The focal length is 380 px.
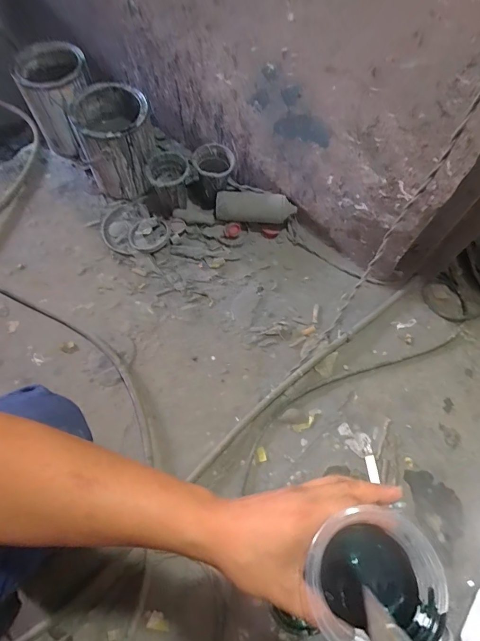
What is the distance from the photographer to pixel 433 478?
0.744 meters

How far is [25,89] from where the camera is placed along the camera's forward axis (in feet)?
2.873

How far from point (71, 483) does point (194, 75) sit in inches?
34.90

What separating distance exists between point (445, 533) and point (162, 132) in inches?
45.72

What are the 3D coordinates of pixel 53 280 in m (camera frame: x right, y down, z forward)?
(-0.435, -0.092, 0.877)

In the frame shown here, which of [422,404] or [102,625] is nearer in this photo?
[102,625]

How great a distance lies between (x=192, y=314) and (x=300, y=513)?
0.617m

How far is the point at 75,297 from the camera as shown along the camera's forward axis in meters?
0.856

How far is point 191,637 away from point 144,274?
0.705 m

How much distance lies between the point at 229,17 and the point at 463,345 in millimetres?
826

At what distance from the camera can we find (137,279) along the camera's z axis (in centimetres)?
88.2

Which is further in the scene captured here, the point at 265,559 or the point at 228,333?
the point at 228,333

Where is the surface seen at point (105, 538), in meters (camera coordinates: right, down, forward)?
(-0.101, 0.163, 0.282)

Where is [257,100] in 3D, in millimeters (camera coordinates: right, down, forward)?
(35, -451, 772)

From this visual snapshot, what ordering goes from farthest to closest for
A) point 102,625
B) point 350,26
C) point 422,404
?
point 422,404
point 102,625
point 350,26

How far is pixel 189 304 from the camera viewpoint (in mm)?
869

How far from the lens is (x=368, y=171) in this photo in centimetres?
69.1

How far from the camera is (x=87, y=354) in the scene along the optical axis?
0.804m

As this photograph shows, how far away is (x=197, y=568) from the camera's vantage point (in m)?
0.662

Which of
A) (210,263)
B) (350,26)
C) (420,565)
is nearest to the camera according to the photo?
(420,565)

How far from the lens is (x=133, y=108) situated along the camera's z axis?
2.997ft

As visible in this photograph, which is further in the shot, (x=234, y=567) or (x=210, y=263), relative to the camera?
(x=210, y=263)

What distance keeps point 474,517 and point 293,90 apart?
86.8cm
